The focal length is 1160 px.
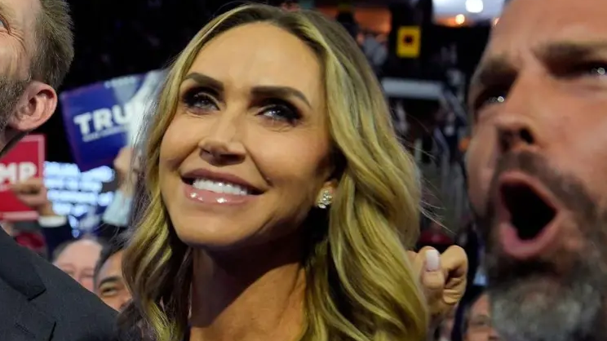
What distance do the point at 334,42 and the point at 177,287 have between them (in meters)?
0.48

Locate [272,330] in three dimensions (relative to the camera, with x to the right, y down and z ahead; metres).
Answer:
(-0.05, 0.24, 1.75)

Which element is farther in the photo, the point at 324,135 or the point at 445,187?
the point at 445,187

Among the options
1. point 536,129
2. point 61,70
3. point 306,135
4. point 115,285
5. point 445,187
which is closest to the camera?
point 536,129

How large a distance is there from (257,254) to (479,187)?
71cm

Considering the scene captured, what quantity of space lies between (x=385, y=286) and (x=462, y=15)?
17035 mm

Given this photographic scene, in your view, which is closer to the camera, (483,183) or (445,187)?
(483,183)

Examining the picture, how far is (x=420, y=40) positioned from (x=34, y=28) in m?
14.2

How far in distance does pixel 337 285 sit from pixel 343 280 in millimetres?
60

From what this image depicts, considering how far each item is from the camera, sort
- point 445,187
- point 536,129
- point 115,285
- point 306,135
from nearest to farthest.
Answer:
point 536,129 < point 306,135 < point 115,285 < point 445,187

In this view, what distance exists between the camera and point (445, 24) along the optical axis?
58.7 ft

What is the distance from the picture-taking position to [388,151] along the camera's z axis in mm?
1799

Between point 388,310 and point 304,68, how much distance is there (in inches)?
15.1

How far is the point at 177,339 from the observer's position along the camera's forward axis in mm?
1853

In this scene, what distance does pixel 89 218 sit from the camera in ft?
30.3

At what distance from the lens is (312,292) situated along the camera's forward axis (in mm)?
1788

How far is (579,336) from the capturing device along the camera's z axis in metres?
1.03

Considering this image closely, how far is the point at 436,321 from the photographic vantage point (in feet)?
8.34

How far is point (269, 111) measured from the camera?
1.74 m

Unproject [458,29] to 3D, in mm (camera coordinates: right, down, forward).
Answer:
(2183, -2000, 16856)

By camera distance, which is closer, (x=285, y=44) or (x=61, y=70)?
(x=285, y=44)

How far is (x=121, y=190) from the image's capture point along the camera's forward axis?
16.6 feet

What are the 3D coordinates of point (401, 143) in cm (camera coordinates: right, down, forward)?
(16, -4, 194)
